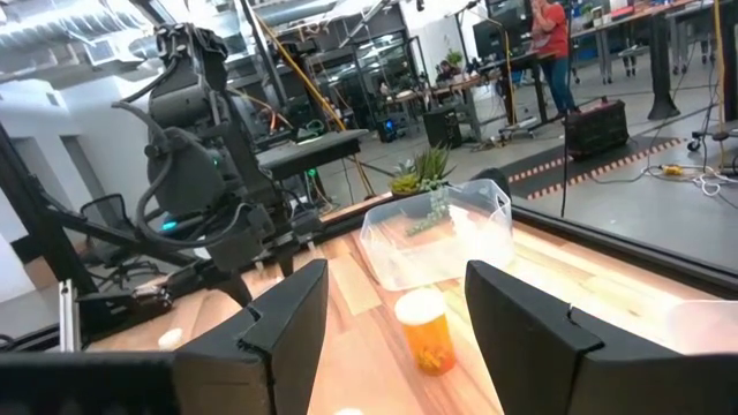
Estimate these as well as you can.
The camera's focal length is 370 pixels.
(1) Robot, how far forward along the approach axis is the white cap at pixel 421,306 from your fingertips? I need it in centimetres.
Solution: about 19 cm
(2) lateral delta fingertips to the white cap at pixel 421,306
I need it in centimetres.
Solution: right: 4 cm
